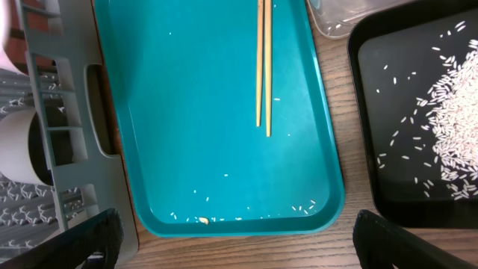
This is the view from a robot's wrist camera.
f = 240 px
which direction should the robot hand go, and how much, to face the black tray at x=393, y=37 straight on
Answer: 15.0 cm right / 5.9 cm up
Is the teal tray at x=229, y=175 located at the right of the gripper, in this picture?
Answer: Nope
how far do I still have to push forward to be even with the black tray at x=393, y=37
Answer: 17.8 cm
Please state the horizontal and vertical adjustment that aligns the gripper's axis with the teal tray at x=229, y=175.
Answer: 1.1 cm left / 11.0 cm down
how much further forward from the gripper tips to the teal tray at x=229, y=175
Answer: 19.2 cm
